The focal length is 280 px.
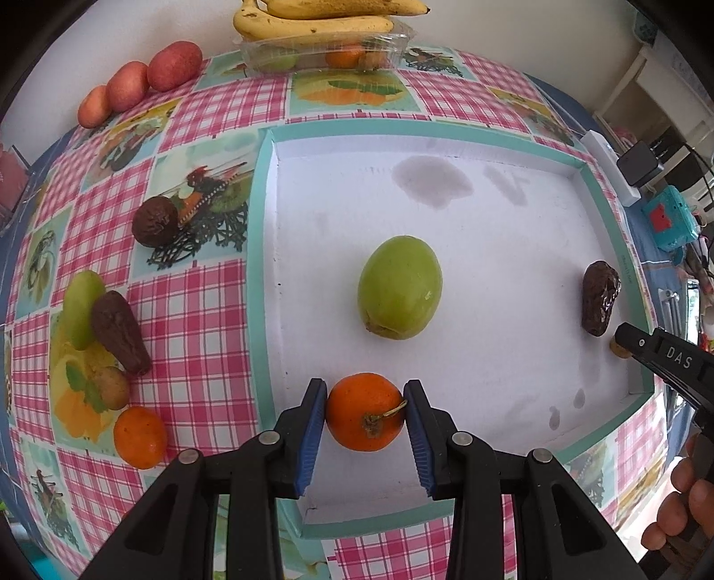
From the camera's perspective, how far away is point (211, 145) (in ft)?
0.537

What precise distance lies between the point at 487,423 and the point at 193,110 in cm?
35.5

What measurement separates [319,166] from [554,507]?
20.6cm

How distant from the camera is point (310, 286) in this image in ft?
0.474

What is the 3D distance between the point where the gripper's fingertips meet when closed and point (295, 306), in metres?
0.053

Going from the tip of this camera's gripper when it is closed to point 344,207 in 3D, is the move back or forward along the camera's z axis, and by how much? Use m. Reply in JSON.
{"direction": "forward", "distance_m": 0.027}

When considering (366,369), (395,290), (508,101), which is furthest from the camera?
(508,101)

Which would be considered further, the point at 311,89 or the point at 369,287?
the point at 311,89

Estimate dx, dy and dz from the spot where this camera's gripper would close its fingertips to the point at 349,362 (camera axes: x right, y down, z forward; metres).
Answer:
(-0.006, -0.010, 0.006)

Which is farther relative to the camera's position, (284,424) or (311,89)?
(311,89)

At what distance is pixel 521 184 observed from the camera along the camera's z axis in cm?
18.1

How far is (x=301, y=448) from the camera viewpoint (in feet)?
0.235

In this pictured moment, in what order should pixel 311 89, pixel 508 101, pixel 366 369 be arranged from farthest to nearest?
pixel 508 101, pixel 311 89, pixel 366 369

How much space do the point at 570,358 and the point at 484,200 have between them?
12.8 cm

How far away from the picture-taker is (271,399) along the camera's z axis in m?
0.112

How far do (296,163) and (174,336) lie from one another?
0.446 ft

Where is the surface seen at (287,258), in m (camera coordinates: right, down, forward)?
(-0.041, -0.031, 0.147)

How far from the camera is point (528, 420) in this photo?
138mm

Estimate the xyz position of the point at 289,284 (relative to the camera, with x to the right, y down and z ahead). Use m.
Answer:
(-0.039, -0.016, 0.144)

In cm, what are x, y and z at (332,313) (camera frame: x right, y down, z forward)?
(-1.5, 0.0, 14.2)

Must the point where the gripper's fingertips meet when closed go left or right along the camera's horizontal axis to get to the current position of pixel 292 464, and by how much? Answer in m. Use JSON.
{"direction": "left", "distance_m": 0.019}

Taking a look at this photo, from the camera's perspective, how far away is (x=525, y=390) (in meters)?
0.142

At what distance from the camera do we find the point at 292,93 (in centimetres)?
18.3

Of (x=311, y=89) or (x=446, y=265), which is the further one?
(x=311, y=89)

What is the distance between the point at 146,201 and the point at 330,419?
6.85 inches

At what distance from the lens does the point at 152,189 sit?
0.153m

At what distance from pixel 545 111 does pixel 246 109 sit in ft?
1.235
